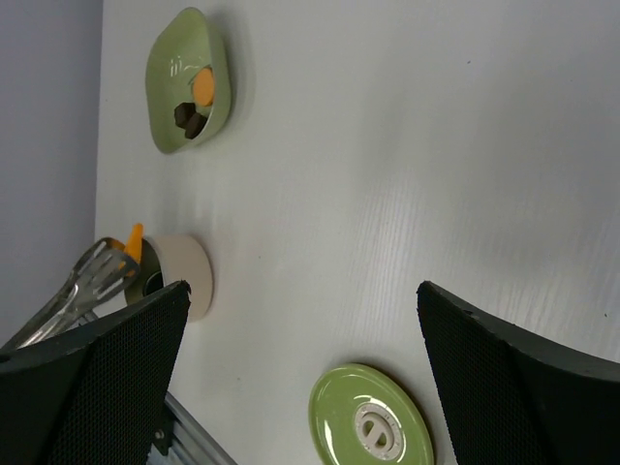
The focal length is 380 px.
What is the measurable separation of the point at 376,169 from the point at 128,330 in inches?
9.06

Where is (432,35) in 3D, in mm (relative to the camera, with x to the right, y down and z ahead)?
(85, -138, 259)

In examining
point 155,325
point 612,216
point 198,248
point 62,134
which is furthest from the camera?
point 62,134

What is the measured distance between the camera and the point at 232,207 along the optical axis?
0.421 metres

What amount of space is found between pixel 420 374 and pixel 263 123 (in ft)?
0.887

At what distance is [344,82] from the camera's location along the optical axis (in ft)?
1.022

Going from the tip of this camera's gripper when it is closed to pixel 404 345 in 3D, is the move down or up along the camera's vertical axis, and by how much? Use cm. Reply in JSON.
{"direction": "down", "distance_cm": 6.3}

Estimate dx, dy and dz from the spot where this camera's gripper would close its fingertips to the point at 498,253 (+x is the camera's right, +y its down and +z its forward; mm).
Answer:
(122, -9, 89)

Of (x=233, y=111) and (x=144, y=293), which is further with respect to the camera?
(x=144, y=293)

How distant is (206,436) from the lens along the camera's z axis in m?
0.484

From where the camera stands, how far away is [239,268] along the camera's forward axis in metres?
0.418

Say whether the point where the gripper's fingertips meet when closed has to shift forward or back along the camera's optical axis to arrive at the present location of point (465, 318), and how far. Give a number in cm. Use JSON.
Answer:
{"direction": "back", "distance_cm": 4.7}

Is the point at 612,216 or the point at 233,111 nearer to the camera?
the point at 612,216

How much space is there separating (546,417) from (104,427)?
0.315 ft

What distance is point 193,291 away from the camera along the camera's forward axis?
427mm

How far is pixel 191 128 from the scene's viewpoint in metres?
0.443

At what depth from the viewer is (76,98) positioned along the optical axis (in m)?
0.701

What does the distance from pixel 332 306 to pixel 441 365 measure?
0.699ft

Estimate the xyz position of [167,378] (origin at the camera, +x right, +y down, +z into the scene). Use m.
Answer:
(-0.049, 0.049, 0.129)

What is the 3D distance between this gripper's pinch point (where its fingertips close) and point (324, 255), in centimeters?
18.7

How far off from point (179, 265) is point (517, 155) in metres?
0.342

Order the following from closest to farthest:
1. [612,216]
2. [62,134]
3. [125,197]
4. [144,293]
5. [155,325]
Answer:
[155,325] < [612,216] < [144,293] < [125,197] < [62,134]

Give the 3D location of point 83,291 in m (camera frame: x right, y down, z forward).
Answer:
(-0.230, 0.056, 0.382)

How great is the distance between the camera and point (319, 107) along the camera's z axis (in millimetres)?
330

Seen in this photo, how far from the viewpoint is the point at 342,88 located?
0.313 m

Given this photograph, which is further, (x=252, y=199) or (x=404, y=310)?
(x=252, y=199)

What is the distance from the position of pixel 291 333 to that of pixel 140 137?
0.391 meters
